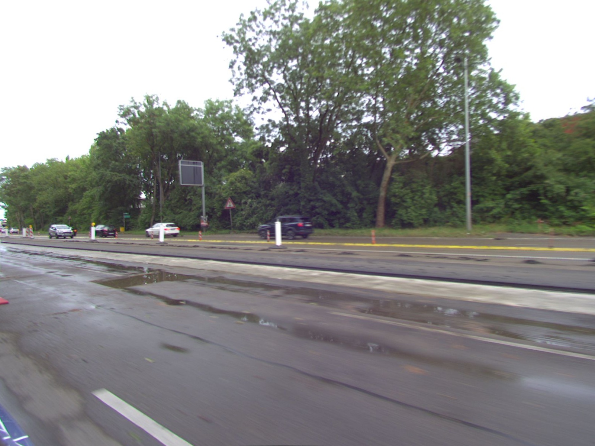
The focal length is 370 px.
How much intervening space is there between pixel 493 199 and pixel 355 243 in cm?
923

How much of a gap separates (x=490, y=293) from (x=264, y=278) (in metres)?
5.33

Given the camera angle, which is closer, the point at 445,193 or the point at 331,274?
the point at 331,274

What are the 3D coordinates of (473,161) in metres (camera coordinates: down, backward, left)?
(-3.96, -25.05, -11.70)

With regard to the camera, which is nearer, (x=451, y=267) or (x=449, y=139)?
(x=451, y=267)

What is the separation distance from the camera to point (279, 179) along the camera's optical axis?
37916 mm

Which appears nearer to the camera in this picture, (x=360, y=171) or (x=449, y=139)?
(x=449, y=139)

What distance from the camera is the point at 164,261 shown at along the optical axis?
1511 centimetres

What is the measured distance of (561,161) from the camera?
21.7 m

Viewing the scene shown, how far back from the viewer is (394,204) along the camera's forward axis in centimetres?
2626

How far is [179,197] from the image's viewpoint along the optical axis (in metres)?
45.4

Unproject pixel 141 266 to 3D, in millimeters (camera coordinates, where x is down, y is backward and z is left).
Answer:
(1559, -13515, 5787)

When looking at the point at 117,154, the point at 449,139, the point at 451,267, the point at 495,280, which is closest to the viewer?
the point at 495,280

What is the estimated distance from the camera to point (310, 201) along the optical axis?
30.9 metres

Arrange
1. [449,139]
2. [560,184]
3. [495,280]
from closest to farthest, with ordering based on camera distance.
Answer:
[495,280] < [560,184] < [449,139]

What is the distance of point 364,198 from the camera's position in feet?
95.0

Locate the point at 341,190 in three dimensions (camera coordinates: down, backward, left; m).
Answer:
(-2.47, -29.34, -3.45)

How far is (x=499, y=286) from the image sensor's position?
25.7 ft

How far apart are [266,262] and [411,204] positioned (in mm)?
15636

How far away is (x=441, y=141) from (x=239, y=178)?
65.7 ft

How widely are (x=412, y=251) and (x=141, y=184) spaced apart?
161 feet

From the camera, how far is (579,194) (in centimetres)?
2052

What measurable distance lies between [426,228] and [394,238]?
2698 millimetres
